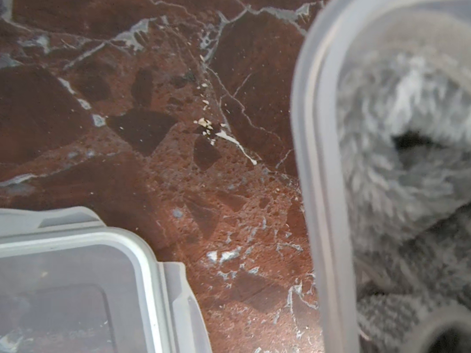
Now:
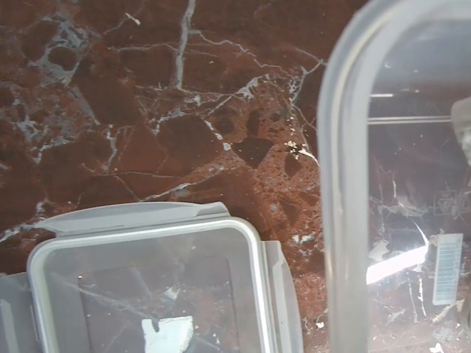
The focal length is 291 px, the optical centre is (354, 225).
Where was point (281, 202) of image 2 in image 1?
[189, 205]
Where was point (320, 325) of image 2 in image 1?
out of view
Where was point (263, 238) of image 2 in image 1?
[161, 257]
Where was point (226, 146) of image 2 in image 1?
[98, 120]
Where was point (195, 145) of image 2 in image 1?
[42, 115]
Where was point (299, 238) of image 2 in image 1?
[217, 255]
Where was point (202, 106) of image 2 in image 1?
[53, 55]
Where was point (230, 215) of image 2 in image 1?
[106, 224]
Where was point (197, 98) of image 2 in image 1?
[42, 40]
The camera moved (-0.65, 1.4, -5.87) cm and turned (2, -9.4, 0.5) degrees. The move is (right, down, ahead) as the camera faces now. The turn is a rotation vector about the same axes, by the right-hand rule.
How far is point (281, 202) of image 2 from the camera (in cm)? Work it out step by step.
In image 1: (189, 205)
Lens distortion: small
Without the rotation = (189, 205) rotated by (-2, 9.4, -0.5) degrees = (247, 217)
Disparity in x = 247 - 281 = -34 px
Pixels from centre = 247 - 354 = -107 px
Depth = (focal length · move right - pixels from centre · move ahead) / disparity = (291 · (-0.65) - (-107) · (-5.87)) / (-34) = (-189.15 - 628.09) / (-34) = -817.24 / (-34) = 24.0 cm
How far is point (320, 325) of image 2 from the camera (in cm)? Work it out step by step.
In image 1: out of view, so can't triangulate
Depth ≈ 25.1 cm
